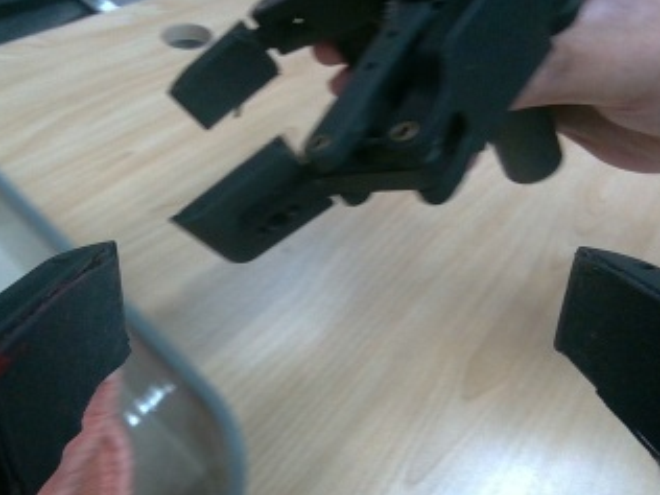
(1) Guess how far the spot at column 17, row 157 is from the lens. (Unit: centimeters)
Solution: 30.7 cm
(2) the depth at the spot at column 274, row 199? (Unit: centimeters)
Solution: 11.4 cm
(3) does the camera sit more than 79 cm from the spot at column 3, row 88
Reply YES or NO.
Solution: NO
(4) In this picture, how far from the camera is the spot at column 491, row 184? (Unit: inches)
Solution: 14.6 in
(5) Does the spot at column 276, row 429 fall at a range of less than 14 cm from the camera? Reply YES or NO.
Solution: NO
